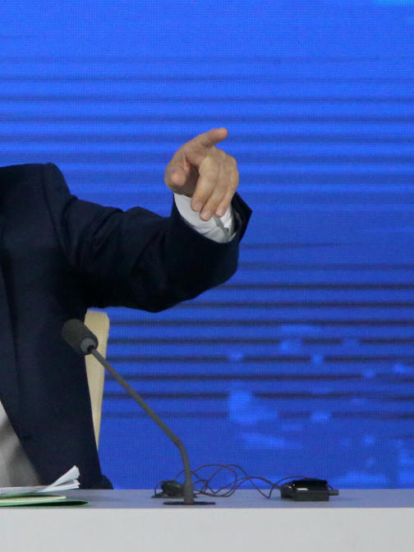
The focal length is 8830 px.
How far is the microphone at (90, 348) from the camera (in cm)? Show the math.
Edge pixels: (78, 319), (192, 505)
Actual size across the line of sight ≈ 32.3 cm
Size in pixels = sqrt((192 - 78)^2 + (505 - 319)^2) = 218 px
Distance = focal length * actual size / size in pixels = 8830 * 32.3 / 218 = 1308.3 cm
